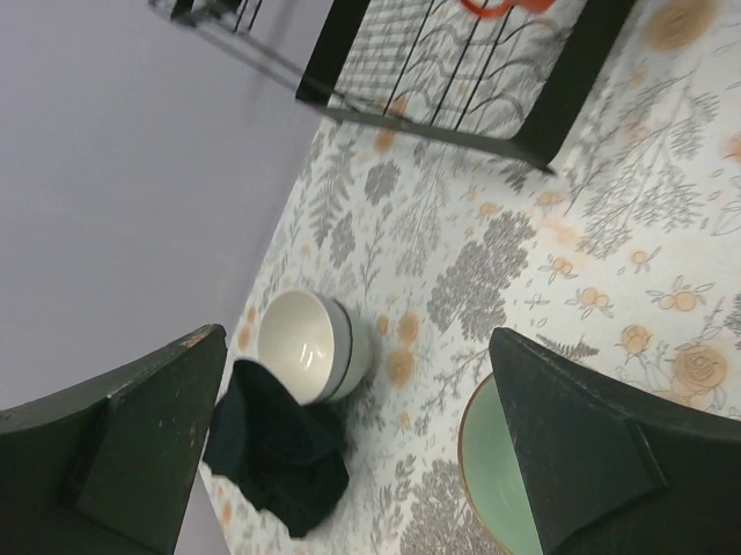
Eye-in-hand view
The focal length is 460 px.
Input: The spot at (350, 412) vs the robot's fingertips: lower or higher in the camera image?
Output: lower
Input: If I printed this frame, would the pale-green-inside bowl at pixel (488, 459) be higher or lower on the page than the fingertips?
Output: lower
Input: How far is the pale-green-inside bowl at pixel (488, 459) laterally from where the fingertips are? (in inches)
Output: 3.3 inches to the right
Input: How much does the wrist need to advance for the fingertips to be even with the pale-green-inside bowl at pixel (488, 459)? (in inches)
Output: ~0.7 inches
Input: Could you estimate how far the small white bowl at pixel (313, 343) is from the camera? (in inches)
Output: ~19.8 inches
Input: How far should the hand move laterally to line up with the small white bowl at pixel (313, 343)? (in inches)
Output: 2.1 inches to the left
